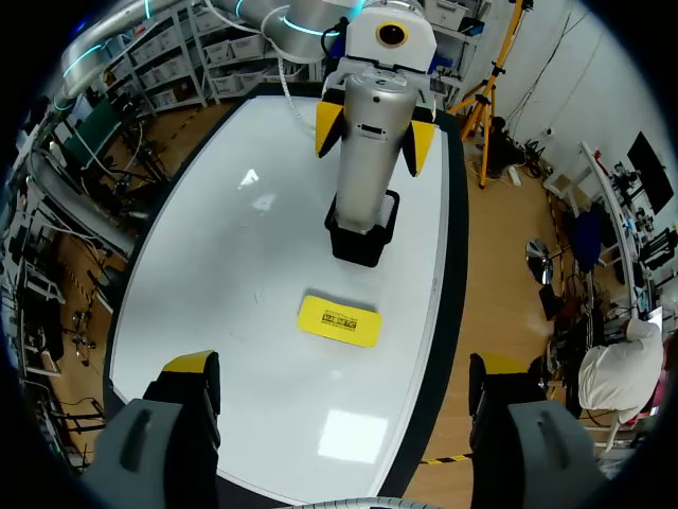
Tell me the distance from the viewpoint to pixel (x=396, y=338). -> Around 306 mm.
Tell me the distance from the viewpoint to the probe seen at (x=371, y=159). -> Around 157 mm.
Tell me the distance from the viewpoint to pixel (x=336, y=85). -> Around 149 mm.
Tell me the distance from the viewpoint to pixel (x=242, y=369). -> Around 279 mm.
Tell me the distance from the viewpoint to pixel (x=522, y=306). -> Around 1122 mm.
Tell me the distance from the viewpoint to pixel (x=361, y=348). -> Around 301 mm.
